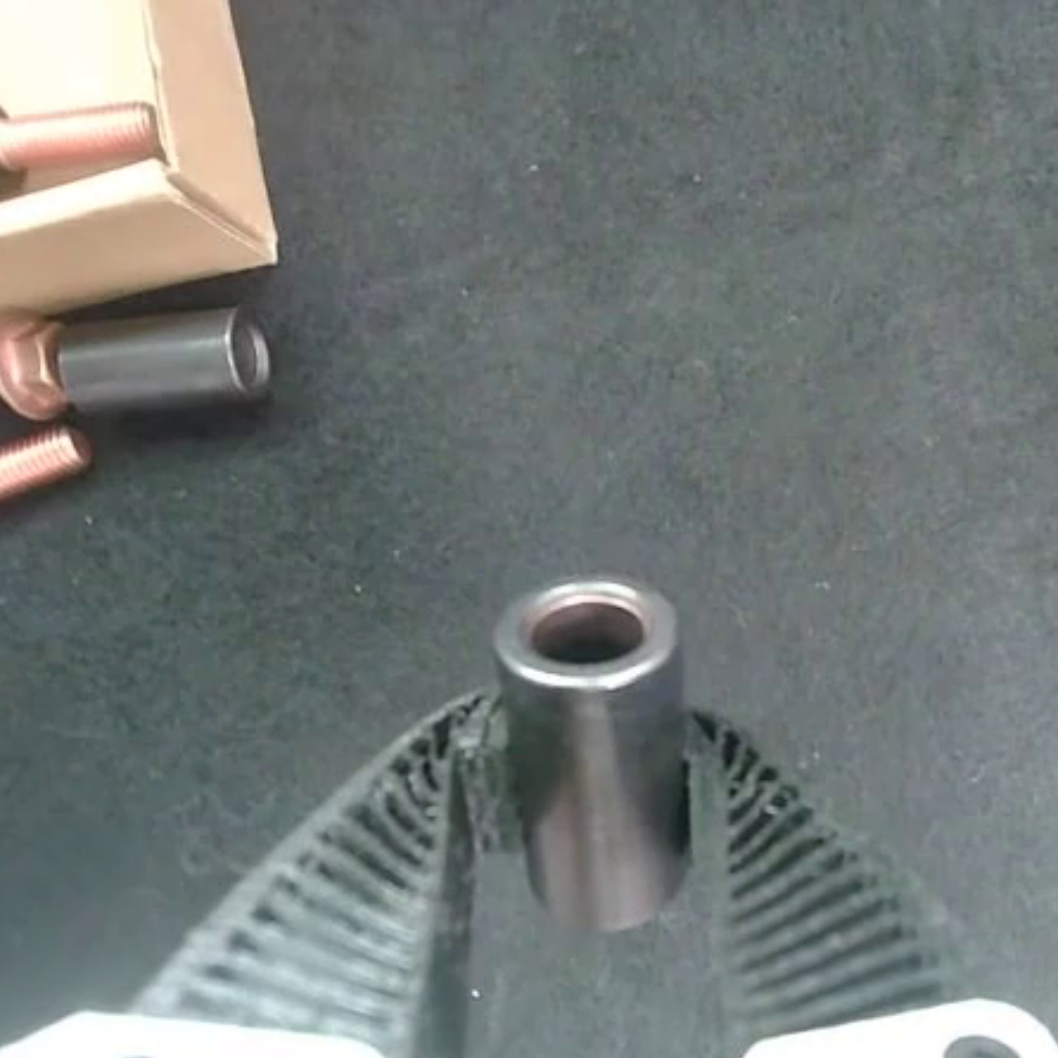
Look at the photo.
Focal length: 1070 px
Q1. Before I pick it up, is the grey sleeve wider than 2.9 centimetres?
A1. no

